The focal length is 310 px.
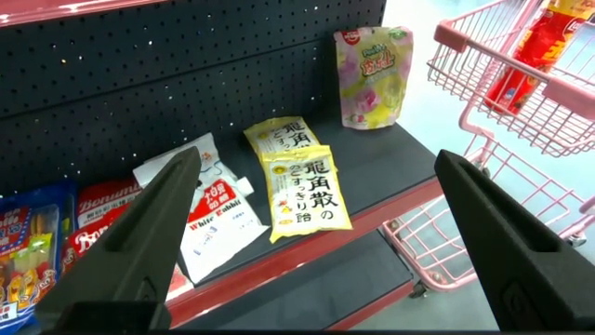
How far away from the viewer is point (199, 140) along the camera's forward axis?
0.571 meters

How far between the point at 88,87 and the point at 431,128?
4.848ft

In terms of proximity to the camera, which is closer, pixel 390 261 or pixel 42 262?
pixel 42 262

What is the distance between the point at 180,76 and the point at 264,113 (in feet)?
0.611

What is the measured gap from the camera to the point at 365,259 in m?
0.878

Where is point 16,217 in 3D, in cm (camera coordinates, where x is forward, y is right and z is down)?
(48.2, -44.4, 6.8)

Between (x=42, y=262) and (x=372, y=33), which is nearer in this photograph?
(x=42, y=262)

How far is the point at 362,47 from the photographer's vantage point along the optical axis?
594 mm

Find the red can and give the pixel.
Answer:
(530, 56)

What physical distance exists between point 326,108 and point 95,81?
453mm

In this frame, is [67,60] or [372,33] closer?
[67,60]

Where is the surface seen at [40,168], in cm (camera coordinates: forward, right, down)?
(51.3, -43.3, -0.9)

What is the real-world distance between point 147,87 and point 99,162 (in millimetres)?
170

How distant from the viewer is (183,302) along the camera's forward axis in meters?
0.434

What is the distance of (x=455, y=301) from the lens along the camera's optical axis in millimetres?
944

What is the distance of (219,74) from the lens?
55.6 cm

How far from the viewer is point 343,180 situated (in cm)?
57.7

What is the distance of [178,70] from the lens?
51.6 cm
